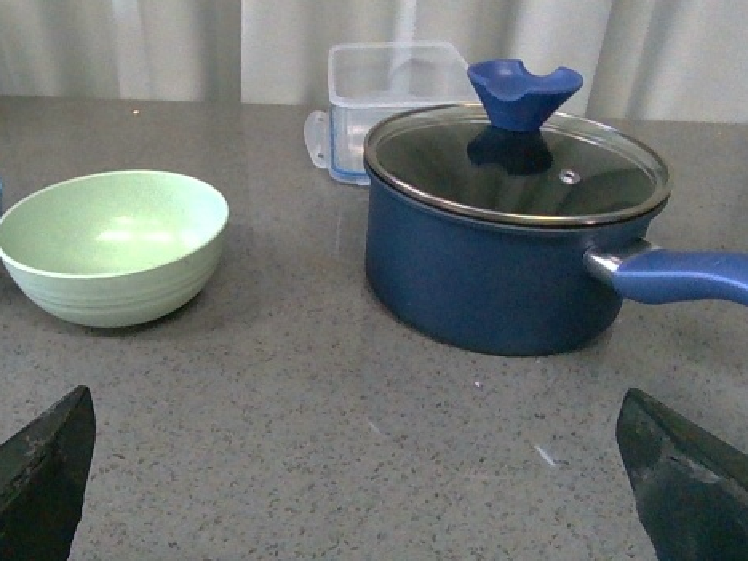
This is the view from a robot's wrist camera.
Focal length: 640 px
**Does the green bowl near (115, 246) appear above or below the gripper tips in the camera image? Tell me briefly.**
The green bowl near (115, 246) appears above the gripper tips in the camera image.

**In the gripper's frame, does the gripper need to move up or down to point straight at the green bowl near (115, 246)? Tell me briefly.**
Go down.

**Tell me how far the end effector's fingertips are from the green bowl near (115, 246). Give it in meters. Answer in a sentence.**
The gap between the jaw tips and the green bowl is about 0.341 meters.

